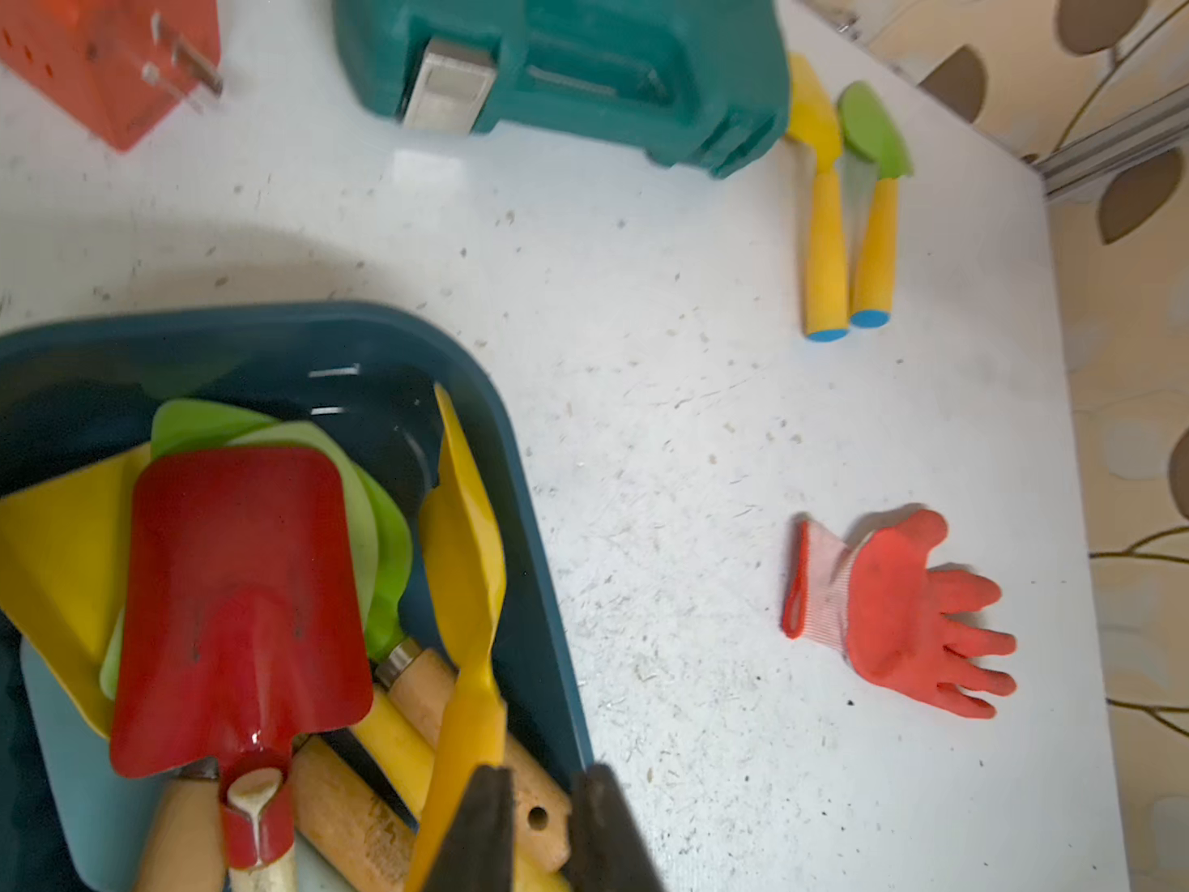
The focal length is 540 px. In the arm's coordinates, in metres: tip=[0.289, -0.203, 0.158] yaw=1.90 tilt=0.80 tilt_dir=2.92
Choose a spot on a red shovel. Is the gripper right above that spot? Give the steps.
Red shovel: at (245, 656)
Spot straight below the gripper: (397, 695)
Gap right in the image ≈ -0.048 m
Gap up in the image ≈ 0.015 m
Image right, in the arm's axes = (cos(yaw), sin(yaw)) = (cos(1.90), sin(1.90)) = (-0.323, 0.946)
Image up, in the arm's axes = (-sin(yaw), cos(yaw)) = (-0.946, -0.323)
Move = gap right · image right + gap up · image up = -0.048 · (-0.323, 0.946) + 0.015 · (-0.946, -0.323) = (0.001, -0.050) m
Target = tip + move = (0.289, -0.203) + (0.001, -0.050) = (0.290, -0.253) m
Distance to move = √(0.001² + (-0.050)²) = 0.050 m
Lined up (within 0.02 m)? 0.050 ≥ 0.02, so no
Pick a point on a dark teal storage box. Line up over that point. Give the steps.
Dark teal storage box: at (51, 396)
Spot straight below the gripper: (397, 695)
Gap right in the image ≈ -0.102 m
Gap up in the image ≈ 0.084 m
Image right, in the arm's axes = (cos(yaw), sin(yaw)) = (cos(1.90), sin(1.90)) = (-0.323, 0.946)
Image up, in the arm's axes = (-sin(yaw), cos(yaw)) = (-0.946, -0.323)
Move = gap right · image right + gap up · image up = -0.102 · (-0.323, 0.946) + 0.084 · (-0.946, -0.323) = (-0.047, -0.124) m
Target = tip + move = (0.289, -0.203) + (-0.047, -0.124) = (0.242, -0.327) m
Distance to move = √((-0.047)² + (-0.124)²) = 0.133 m
Lined up before the move (within 0.02 m)? 0.133 ≥ 0.02, so no
